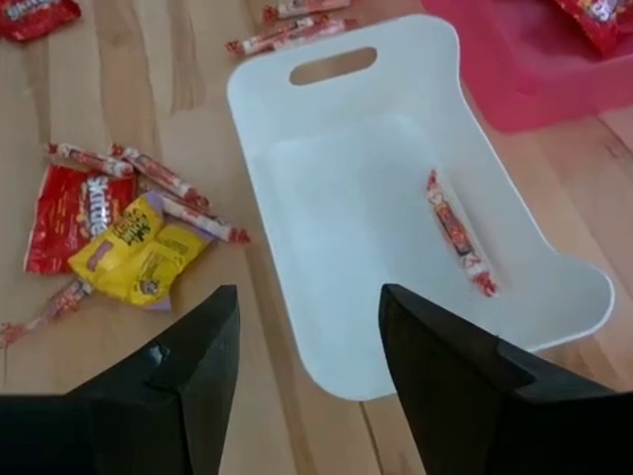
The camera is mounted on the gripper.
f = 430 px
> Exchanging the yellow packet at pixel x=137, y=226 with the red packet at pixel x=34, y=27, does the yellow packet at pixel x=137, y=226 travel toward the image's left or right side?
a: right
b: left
b
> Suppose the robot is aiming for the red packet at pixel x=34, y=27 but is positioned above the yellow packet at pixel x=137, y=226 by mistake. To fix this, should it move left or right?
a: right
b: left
b
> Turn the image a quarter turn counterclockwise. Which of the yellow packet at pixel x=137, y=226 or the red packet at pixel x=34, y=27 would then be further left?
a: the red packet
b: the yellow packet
a
